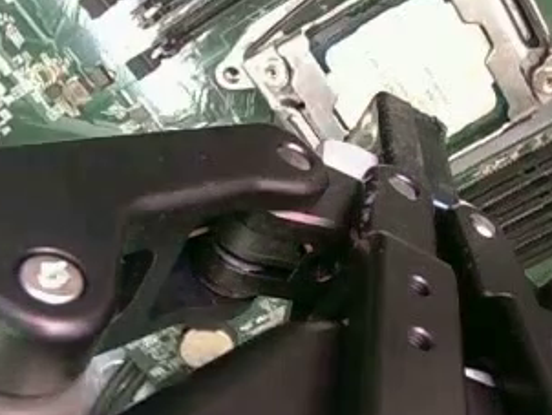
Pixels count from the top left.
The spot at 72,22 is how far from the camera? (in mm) 225 mm.
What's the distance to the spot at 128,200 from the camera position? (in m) 0.087 m.
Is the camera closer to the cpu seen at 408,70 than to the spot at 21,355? Nope.
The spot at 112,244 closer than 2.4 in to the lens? Nope.
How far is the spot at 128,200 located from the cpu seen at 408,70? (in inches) 5.7 in.
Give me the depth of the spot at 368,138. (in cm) 15.8 cm.
